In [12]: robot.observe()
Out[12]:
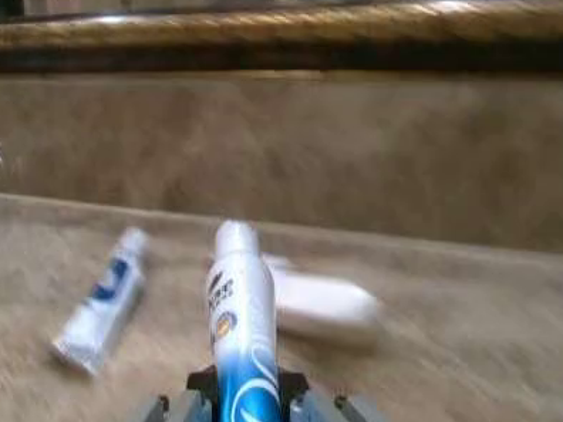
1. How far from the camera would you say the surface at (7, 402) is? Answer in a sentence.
Relative to the camera, the surface at (7, 402) sits at a depth of 12.7 inches.
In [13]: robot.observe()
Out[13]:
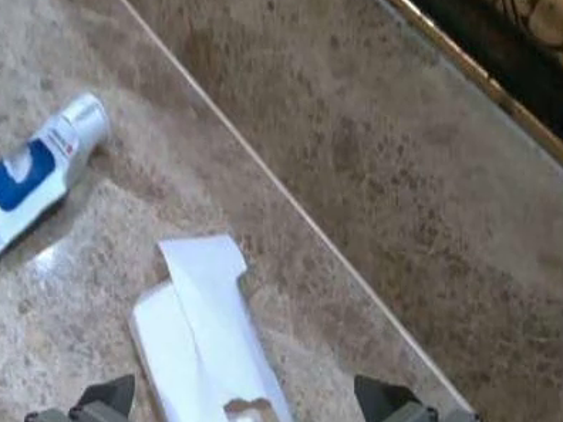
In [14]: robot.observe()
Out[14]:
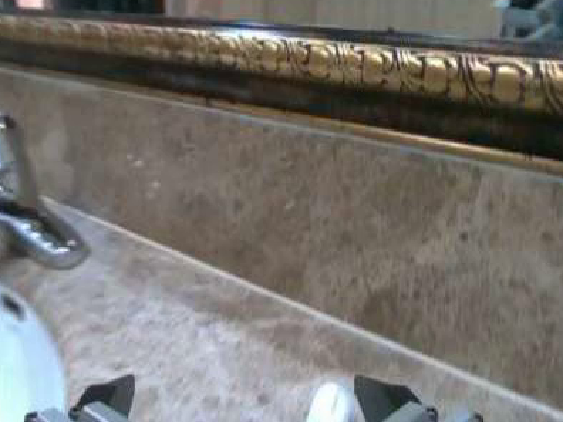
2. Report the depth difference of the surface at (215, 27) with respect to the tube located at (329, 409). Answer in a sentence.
In this image, the surface at (215, 27) is behind the tube located at (329, 409) by roughly 3.3 inches.
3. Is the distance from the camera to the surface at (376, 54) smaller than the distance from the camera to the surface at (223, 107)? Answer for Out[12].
yes
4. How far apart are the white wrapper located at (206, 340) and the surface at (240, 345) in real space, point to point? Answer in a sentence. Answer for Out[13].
The 3D distance between the white wrapper located at (206, 340) and the surface at (240, 345) comes to 0.7 inches.
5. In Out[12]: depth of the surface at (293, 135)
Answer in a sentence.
The surface at (293, 135) lies at roughly 19.1 inches from the camera.
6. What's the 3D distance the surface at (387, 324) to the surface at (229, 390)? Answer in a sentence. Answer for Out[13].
The vector from the surface at (387, 324) to the surface at (229, 390) has a length of 4.8 inches.
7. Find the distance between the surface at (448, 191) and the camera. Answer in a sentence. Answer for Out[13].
The range from the camera to the surface at (448, 191) is 9.9 inches.
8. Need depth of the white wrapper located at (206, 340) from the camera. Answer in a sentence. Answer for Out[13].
The white wrapper located at (206, 340) sits 9.2 inches from the camera.
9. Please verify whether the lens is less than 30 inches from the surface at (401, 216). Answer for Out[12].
yes
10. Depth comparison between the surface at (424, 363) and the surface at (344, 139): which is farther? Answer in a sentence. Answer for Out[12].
In terms of distance to the camera, between the surface at (424, 363) and the surface at (344, 139) the larger belongs to the surface at (344, 139).
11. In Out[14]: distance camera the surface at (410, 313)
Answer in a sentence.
The camera is separated from the surface at (410, 313) by 14.5 inches.
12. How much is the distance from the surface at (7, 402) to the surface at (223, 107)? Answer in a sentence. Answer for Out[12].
Between the surface at (7, 402) and the surface at (223, 107), the distance is 11.8 inches.
